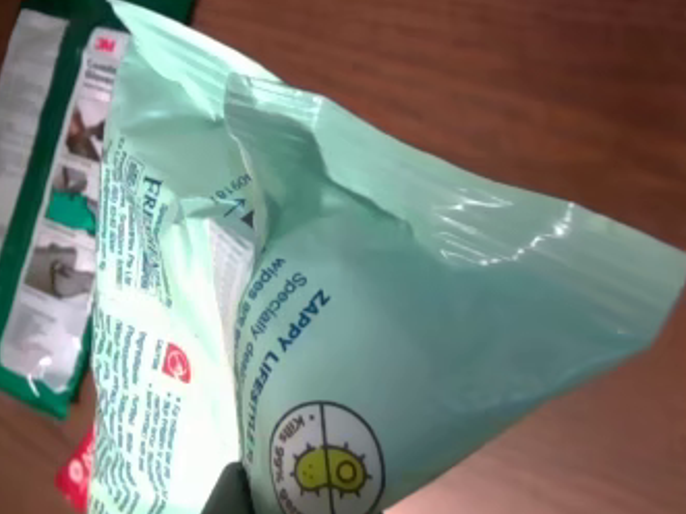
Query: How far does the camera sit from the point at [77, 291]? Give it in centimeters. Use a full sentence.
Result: The range from the camera to the point at [77, 291] is 43.2 cm.
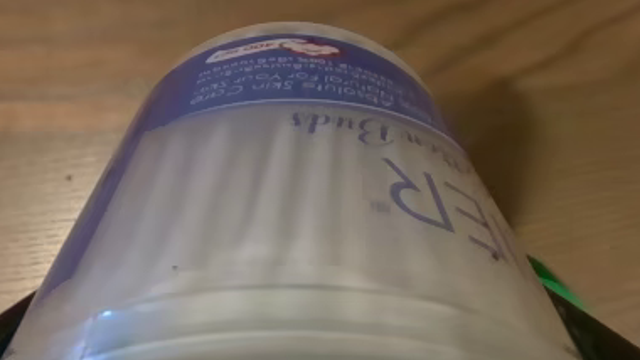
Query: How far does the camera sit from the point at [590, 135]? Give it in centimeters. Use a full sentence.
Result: The range from the camera to the point at [590, 135] is 29.4 cm.
